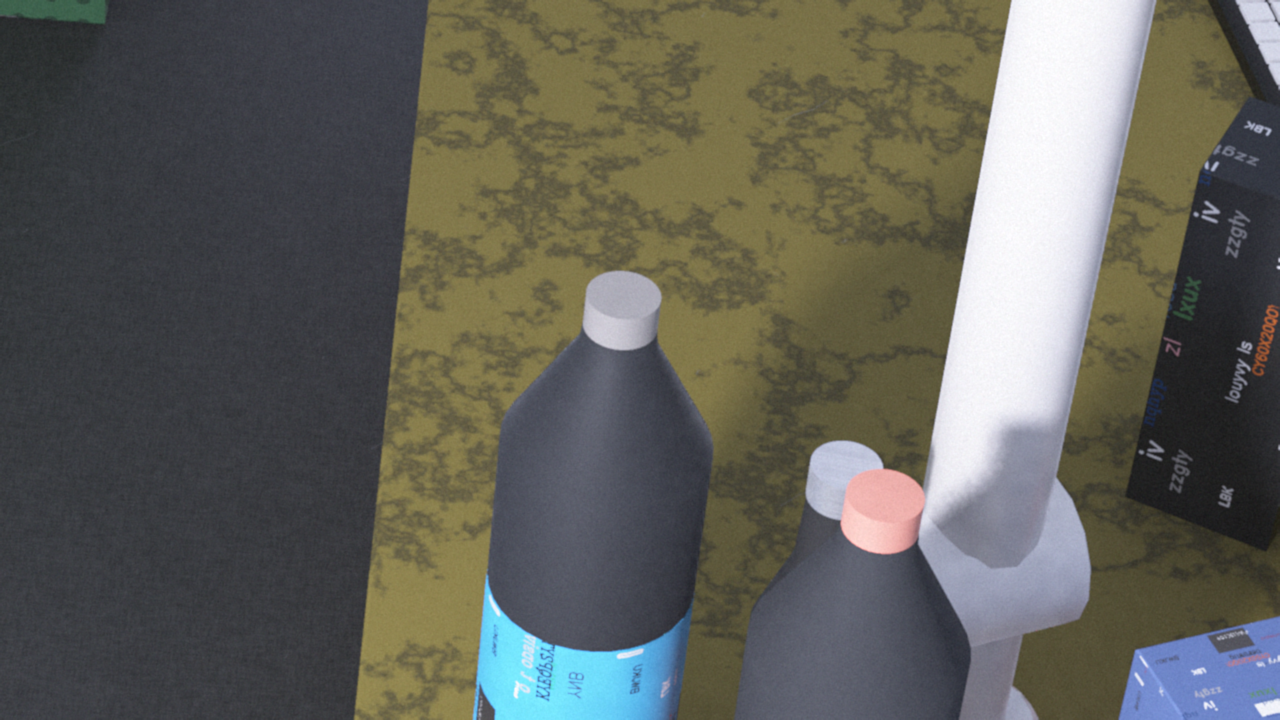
(1) What's the z-distance of the bottle at (x=596, y=526) from the camera? Measure in m. Just the number.
Solution: 1.65
(2) Tell me the distance from the viewpoint to the spot at pixel (x=453, y=662). Measure in m. Just the number.
Solution: 1.90
(3) How far does the spot at pixel (x=730, y=650) lie from the point of view of this shot? Measure in m. Just the number.
Solution: 1.92
(4) What is the distance between the camera and the spot at pixel (x=264, y=133)? Measure in m. Just the number.
Solution: 3.19
(5) Tell me which of the spot at pixel (x=1208, y=421) and the spot at pixel (x=387, y=323) sits nearer to the lens.
Solution: spot at pixel (x=1208, y=421)
(6) Let me check the distance from the spot at pixel (x=453, y=662) to the bottle at (x=596, y=526). Measure in m. Just the number.
Solution: 0.27
(7) dist the spot at pixel (x=730, y=650) to the spot at pixel (x=1101, y=428)? Measure in m. Just the number.
Solution: 0.26
(8) How far is the spot at pixel (x=1260, y=67) from me, looking through this camera? Measure in m. Just the number.
Solution: 2.29
